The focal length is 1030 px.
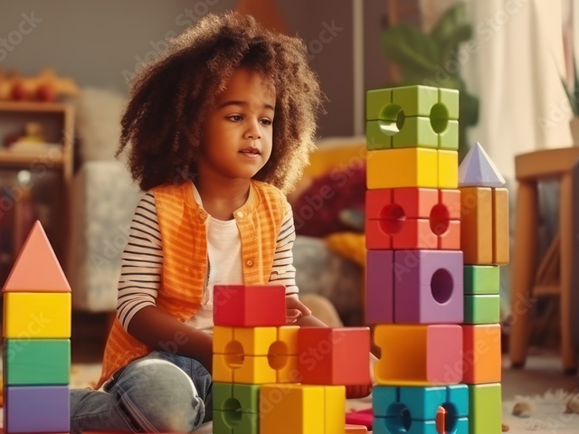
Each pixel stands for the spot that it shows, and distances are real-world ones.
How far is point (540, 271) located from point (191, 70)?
196cm

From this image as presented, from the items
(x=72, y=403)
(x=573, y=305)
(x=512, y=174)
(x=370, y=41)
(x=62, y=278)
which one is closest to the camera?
(x=62, y=278)

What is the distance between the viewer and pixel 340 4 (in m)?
4.75

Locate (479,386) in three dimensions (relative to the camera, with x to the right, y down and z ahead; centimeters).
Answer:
(24, 22, 134)

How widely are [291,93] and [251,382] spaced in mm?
563

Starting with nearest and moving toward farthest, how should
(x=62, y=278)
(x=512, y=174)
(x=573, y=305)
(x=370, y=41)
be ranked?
(x=62, y=278) < (x=573, y=305) < (x=512, y=174) < (x=370, y=41)

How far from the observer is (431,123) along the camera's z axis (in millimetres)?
1355

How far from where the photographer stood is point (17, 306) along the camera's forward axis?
49.1 inches

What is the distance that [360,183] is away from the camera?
3482mm

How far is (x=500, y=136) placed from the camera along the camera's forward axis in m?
3.77

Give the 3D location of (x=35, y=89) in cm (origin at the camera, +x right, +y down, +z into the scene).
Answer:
(-109, -55, 436)

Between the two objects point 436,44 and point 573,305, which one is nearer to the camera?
point 573,305

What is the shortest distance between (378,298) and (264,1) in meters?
3.69

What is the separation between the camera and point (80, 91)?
4.48 m

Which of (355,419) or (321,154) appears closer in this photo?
(355,419)

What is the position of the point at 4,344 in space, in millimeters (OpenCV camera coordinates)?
(-348, 156, 1239)

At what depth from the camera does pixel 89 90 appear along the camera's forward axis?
14.7ft

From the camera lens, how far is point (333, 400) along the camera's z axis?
52.9 inches

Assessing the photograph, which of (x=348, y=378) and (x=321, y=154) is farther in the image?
(x=321, y=154)

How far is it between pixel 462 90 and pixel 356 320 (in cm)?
93

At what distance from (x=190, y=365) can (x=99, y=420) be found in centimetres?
19

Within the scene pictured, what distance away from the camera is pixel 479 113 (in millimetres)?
3815

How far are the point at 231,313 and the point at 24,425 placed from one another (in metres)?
0.30
